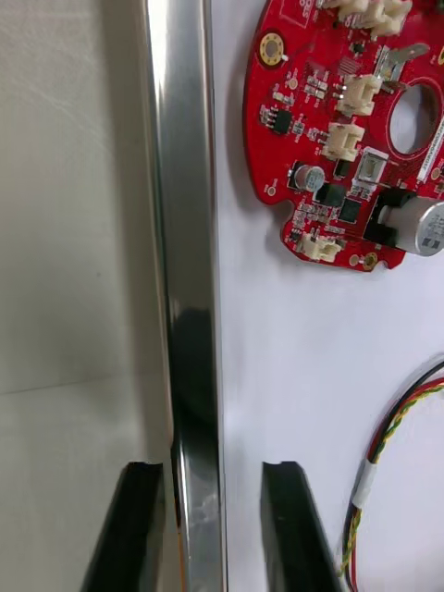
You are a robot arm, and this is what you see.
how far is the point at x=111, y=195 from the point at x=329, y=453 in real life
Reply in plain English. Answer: That's roughly 131 mm.
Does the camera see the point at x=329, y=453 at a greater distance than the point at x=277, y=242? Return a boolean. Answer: True
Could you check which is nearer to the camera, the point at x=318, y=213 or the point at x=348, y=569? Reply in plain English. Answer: Going with the point at x=318, y=213.
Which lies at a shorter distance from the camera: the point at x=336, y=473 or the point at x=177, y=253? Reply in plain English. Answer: The point at x=177, y=253 is closer.
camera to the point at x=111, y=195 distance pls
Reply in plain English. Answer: 98 mm.
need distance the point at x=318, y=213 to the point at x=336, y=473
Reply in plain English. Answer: Close to 115 mm.
